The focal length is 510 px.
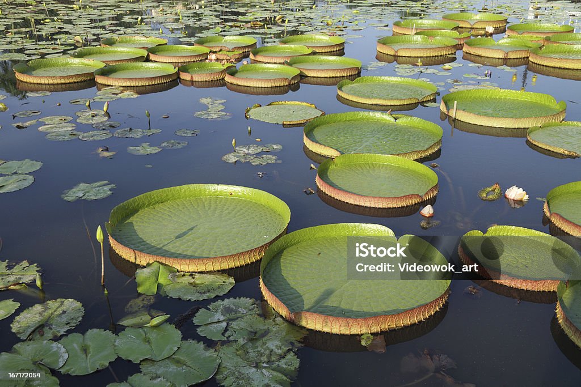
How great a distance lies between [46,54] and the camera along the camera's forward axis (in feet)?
46.4

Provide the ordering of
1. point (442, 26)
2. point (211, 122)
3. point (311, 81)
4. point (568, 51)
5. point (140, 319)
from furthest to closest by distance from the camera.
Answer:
point (442, 26) > point (568, 51) > point (311, 81) > point (211, 122) > point (140, 319)

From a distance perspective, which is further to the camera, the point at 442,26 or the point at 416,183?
the point at 442,26

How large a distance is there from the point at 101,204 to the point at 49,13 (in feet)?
59.9

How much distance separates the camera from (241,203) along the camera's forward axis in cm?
616

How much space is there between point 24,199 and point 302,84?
279 inches

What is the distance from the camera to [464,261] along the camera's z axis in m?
5.18

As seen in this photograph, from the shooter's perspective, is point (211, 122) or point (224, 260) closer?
point (224, 260)

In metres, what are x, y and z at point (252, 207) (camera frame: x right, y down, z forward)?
(-0.46, 0.16, 6.07)

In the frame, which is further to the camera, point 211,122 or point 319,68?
point 319,68

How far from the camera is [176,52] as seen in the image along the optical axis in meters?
14.6

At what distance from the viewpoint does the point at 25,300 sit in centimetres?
471

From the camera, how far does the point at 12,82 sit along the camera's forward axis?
1173 centimetres

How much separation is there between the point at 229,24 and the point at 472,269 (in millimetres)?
15989

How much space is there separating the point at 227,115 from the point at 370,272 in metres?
5.67

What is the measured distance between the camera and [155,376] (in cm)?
379

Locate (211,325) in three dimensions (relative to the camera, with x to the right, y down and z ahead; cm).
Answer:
(-69, 115, 438)

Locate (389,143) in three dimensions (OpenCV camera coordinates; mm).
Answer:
(1581, -806, 8070)

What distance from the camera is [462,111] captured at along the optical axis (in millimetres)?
9383

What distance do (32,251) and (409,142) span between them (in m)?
5.58

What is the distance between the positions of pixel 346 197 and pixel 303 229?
1201 mm

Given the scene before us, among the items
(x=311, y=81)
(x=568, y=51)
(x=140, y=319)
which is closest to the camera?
(x=140, y=319)

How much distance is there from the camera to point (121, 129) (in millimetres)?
8859
